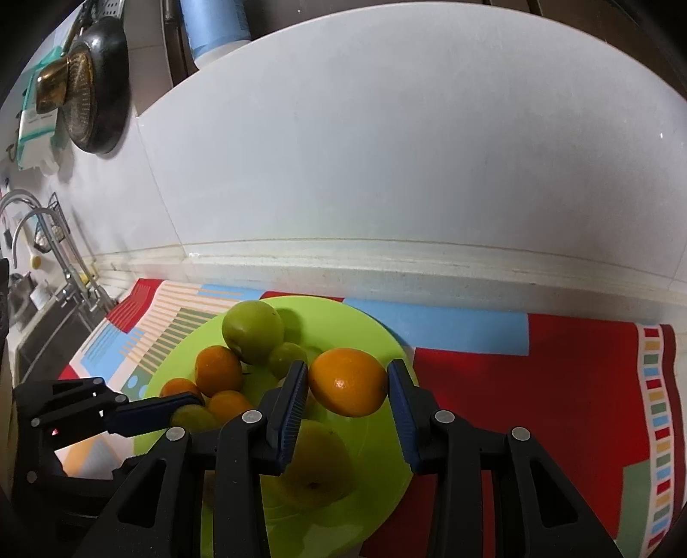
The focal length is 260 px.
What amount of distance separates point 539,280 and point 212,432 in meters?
0.227

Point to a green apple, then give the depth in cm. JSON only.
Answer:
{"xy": [253, 332], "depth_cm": 17.7}

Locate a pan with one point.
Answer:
(97, 86)

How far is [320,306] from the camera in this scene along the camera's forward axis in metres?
0.221

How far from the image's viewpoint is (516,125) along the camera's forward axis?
0.117 meters

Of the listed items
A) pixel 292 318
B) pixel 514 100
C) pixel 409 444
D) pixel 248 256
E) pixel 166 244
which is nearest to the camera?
pixel 409 444

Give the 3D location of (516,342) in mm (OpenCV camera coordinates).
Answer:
(126, 36, 166)

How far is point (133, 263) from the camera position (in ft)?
1.174

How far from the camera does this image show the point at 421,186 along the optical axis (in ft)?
0.561

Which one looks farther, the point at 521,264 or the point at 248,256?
the point at 248,256

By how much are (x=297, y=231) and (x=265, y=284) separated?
6.9cm

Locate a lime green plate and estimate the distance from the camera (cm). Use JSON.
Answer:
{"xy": [377, 344], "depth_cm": 18.2}

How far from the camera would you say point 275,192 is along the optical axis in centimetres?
21.0

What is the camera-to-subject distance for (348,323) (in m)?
0.202

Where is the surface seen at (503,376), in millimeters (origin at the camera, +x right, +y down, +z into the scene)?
(108, 57, 155)

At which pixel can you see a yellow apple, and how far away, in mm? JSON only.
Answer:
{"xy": [316, 468], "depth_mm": 97}

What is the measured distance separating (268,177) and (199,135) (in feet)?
0.293

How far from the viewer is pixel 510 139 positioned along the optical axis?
0.411ft

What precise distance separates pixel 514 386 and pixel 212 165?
1.019ft

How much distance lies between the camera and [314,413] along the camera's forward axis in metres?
0.161

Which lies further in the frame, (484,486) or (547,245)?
(547,245)
